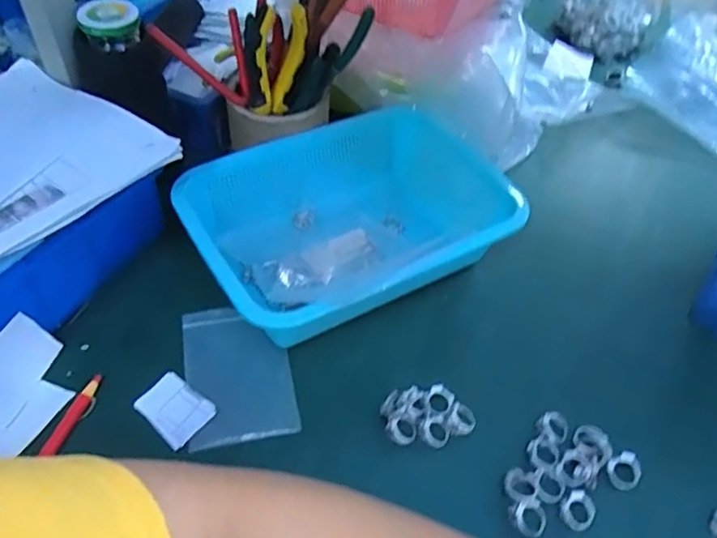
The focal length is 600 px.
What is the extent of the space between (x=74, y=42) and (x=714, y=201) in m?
0.64

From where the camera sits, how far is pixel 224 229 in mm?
517

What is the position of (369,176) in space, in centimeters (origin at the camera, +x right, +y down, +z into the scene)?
(1.0, -9.0, 58.2)

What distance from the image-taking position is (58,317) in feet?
1.56

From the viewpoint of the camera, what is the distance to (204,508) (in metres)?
0.23

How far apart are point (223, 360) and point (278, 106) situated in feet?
0.76

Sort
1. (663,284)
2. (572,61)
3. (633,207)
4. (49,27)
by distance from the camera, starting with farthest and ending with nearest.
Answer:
1. (572,61)
2. (633,207)
3. (663,284)
4. (49,27)

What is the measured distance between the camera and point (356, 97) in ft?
1.94

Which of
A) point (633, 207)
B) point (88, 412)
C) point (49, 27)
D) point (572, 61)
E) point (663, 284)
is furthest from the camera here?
point (572, 61)

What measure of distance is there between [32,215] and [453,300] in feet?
1.10

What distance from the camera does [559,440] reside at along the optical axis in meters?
0.44

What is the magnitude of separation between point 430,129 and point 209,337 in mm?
288

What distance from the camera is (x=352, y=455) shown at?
42.4 centimetres

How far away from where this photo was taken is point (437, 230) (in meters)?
0.57

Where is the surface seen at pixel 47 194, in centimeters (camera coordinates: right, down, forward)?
(-22.0, -5.3, 42.5)

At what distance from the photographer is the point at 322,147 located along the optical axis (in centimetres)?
57.5

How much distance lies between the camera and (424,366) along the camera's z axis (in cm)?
47.8

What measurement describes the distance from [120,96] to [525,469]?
462 mm

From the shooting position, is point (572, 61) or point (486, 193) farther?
point (572, 61)

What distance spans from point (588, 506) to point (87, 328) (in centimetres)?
40.4

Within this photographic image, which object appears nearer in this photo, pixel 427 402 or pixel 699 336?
pixel 427 402

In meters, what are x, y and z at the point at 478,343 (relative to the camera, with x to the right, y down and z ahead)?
(0.101, 0.062, 0.506)

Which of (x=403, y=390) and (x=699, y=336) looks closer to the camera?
(x=403, y=390)
